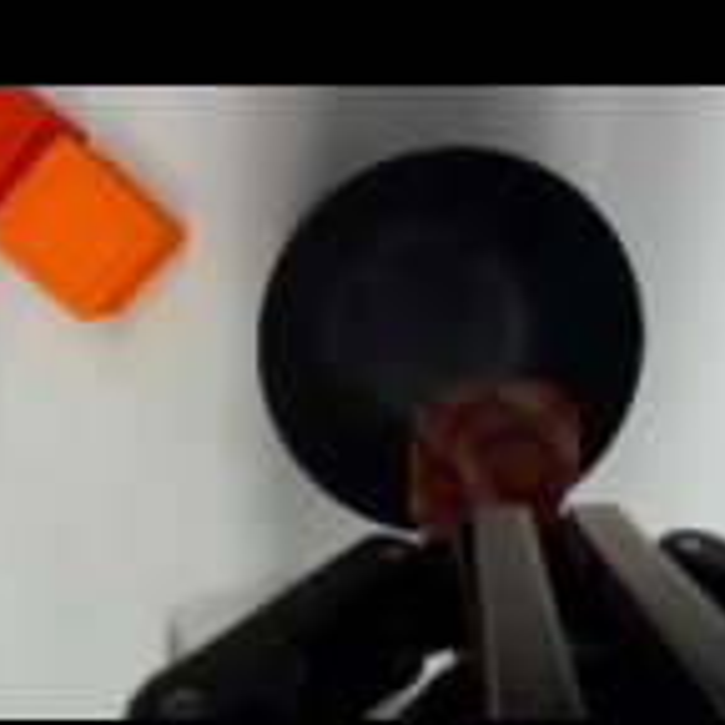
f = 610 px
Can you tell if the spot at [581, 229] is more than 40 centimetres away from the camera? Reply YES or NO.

NO.

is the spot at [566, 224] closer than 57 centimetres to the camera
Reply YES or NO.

YES.

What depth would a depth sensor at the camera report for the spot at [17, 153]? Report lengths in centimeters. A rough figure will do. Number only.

26

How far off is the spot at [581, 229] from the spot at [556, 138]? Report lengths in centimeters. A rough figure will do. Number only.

7

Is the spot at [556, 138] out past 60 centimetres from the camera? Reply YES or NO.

NO.

